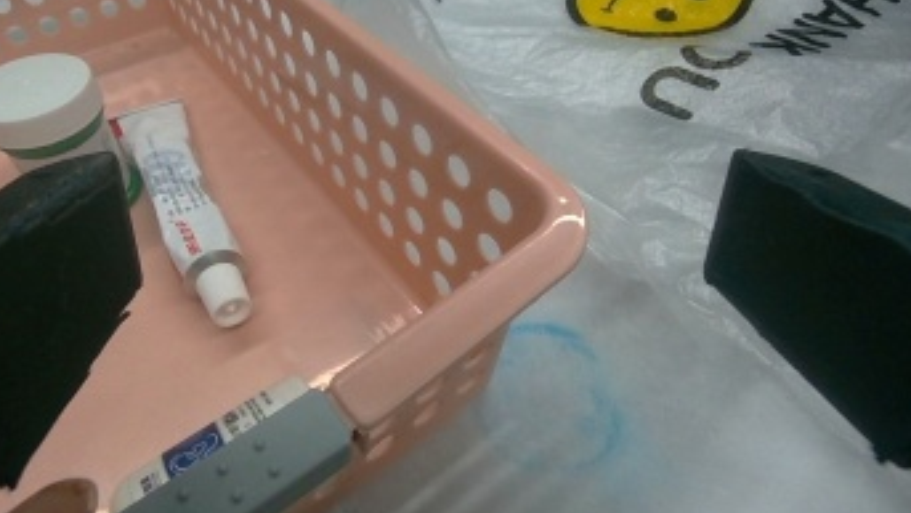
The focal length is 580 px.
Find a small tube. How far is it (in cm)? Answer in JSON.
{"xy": [200, 240], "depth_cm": 19.4}
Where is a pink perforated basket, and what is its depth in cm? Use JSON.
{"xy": [407, 224], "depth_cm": 18.2}
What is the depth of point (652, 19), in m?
0.319
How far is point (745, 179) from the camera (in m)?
0.075
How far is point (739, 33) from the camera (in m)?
0.308
